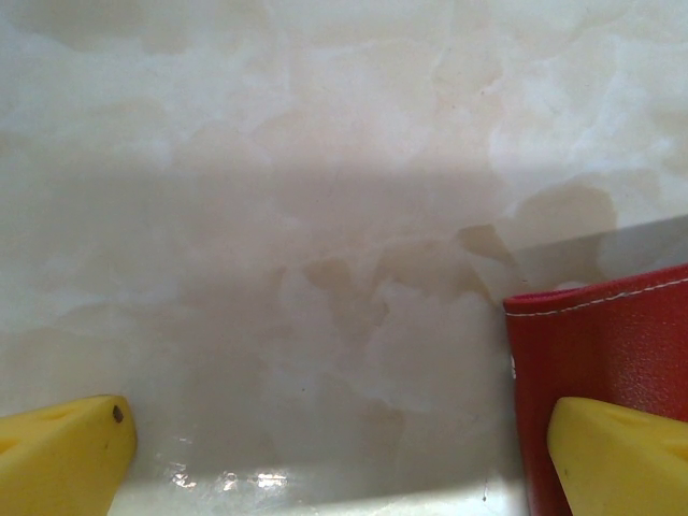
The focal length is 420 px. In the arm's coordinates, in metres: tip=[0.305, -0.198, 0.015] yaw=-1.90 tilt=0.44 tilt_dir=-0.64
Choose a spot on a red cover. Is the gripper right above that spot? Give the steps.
Red cover: at (607, 341)
Going straight down, the gripper lands at: (338, 409)
Offset right in the picture ≈ 0.060 m
Offset up in the picture ≈ 0.017 m
Picture right, in the arm's axes = (cos(yaw), sin(yaw)) = (cos(-1.90), sin(-1.90)) = (-0.323, -0.946)
Picture up, in the arm's axes = (-sin(yaw), cos(yaw)) = (0.946, -0.323)
Move = offset right · picture right + offset up · picture up = 0.060 · (-0.323, -0.946) + 0.017 · (0.946, -0.323) = (-0.003, -0.062) m
Goal = tip + move = (0.305, -0.198) + (-0.003, -0.062) = (0.302, -0.260) m
Distance to move = √((-0.003)² + (-0.062)²) = 0.062 m
Lined up (within 0.02 m)? 0.062 ≥ 0.02, so no
